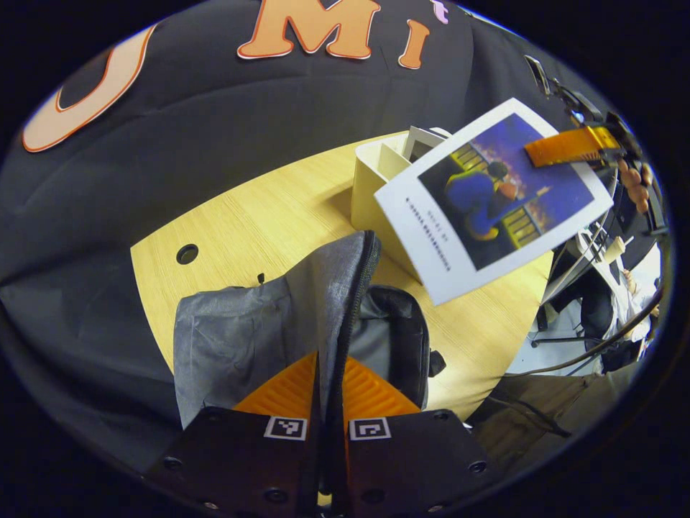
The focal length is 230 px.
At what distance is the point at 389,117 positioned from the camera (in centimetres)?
66.7

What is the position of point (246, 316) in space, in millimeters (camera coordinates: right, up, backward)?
(-146, -98, -313)

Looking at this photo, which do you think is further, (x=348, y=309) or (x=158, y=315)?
(x=158, y=315)

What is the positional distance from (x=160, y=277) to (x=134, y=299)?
17.7cm

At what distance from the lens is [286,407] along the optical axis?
0.247 feet

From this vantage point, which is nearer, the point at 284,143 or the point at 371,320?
the point at 371,320

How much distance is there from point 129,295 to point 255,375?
48.5cm

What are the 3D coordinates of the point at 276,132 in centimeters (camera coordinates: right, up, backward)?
(-16.2, 36.1, -47.7)

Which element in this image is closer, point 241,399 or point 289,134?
point 241,399

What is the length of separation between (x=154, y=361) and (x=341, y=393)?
71.5cm

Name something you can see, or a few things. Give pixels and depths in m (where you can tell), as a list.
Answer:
- wooden table [269, 216]: 0.486 m
- blue picture cover [491, 194]
- bookshelf [372, 180]: 0.355 m
- grey schoolbag [247, 339]: 0.291 m

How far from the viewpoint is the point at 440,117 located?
83.0 cm

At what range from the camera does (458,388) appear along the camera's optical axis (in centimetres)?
30.4

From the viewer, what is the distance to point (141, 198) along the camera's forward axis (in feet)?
1.090

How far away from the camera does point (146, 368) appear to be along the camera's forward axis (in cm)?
42.5

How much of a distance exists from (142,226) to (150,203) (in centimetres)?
7.6

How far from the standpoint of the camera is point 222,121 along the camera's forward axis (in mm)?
347

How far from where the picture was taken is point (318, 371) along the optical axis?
0.108m
